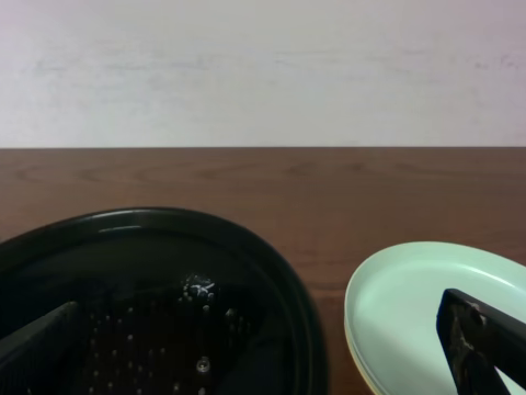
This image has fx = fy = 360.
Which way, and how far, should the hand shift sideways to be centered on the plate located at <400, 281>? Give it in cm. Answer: right by 13.1 cm
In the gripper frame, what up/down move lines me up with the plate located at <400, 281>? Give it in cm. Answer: down by 12.8 cm
